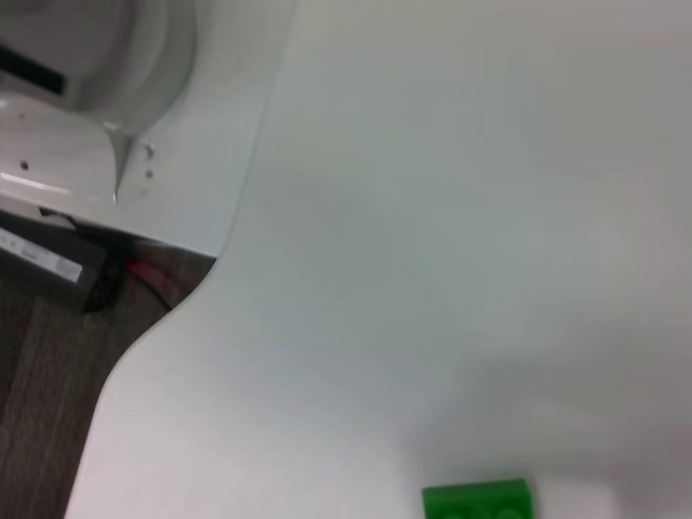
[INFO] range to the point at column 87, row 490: 21.0 centimetres
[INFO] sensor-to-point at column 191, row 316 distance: 20.7 centimetres
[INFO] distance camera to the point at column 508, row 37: 19.7 centimetres
